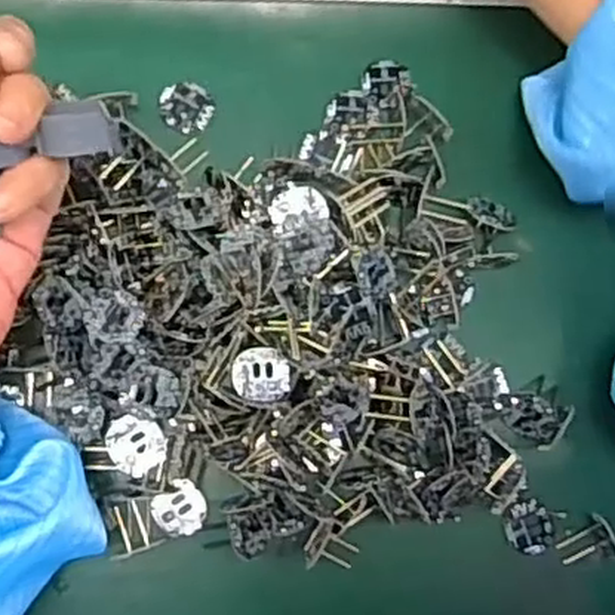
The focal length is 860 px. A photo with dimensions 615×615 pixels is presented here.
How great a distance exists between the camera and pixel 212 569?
37.1cm

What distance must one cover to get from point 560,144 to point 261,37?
143 mm

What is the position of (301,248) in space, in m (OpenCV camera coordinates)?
(-0.003, -0.025, 0.364)

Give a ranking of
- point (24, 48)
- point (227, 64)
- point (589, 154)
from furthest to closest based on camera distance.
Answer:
point (227, 64), point (589, 154), point (24, 48)

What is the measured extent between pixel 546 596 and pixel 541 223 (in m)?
0.172

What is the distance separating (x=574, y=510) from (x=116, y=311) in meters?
0.226

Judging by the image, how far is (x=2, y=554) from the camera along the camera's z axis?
11.35 inches

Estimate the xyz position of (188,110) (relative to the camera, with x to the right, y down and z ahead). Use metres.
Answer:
(-0.053, -0.088, 0.393)

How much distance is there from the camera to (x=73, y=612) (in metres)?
0.360

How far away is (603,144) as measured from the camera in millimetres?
356

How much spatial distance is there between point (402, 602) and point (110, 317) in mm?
180

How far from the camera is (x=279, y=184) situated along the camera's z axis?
0.391 metres

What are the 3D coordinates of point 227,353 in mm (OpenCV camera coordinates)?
(-34, 20, 362)

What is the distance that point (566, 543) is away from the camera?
1.270 feet

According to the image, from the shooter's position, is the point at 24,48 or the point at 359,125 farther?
the point at 359,125

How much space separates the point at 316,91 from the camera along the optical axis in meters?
0.403

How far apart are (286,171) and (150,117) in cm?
6.6

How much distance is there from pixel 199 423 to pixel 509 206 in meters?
0.176

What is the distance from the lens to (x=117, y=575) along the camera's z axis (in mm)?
365

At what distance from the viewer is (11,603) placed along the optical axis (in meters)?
0.311

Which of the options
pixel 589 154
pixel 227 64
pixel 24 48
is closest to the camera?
pixel 24 48
